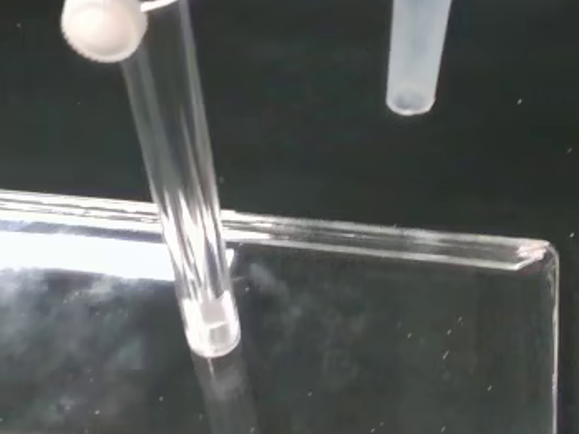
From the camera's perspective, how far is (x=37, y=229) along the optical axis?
0.336 meters

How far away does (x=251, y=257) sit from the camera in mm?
323

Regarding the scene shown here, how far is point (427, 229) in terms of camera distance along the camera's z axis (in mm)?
330

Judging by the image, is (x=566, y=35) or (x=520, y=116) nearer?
(x=520, y=116)

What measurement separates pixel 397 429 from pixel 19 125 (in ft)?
0.605

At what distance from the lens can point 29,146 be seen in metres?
0.365

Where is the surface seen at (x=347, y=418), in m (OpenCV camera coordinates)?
(0.016, 0.057, 0.284)

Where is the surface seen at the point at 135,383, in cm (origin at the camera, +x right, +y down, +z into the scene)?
(-4.5, 4.9, 29.6)

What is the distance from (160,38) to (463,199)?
6.36 inches

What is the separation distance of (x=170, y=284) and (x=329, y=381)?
0.061m

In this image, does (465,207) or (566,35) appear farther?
(566,35)

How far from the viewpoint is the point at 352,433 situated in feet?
0.923

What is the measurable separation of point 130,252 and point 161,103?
0.118 meters

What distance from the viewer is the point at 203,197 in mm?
246

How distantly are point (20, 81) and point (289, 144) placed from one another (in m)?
0.110

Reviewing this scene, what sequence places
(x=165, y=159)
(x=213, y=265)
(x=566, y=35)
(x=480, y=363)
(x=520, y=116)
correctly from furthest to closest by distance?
1. (x=566, y=35)
2. (x=520, y=116)
3. (x=480, y=363)
4. (x=213, y=265)
5. (x=165, y=159)

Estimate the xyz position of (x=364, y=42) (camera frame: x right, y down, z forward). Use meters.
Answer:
(0.029, -0.067, 0.391)

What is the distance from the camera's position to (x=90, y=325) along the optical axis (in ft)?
1.015

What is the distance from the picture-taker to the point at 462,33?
1.280 feet

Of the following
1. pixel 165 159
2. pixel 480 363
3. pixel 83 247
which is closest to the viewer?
pixel 165 159

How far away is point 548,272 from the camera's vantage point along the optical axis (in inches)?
12.31

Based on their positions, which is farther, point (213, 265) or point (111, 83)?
point (111, 83)
